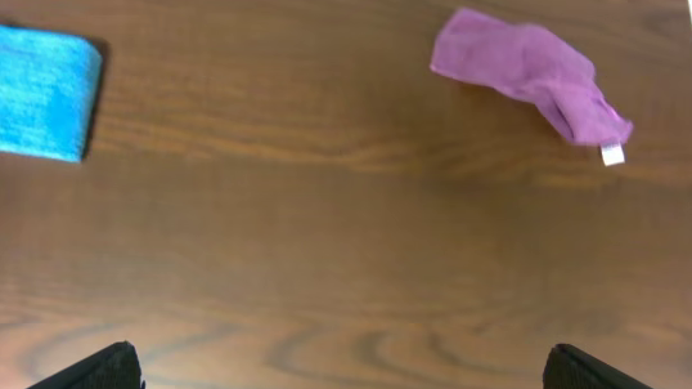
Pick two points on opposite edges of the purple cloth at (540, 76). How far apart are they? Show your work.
True span ≈ 27.6 cm
Edge pixels: (445, 27), (630, 123)
Span in the image = √((630 - 445)² + (123 - 27)²) = 208 px
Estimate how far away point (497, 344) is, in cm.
46.0
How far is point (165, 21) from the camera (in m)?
0.490
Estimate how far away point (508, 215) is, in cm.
49.4
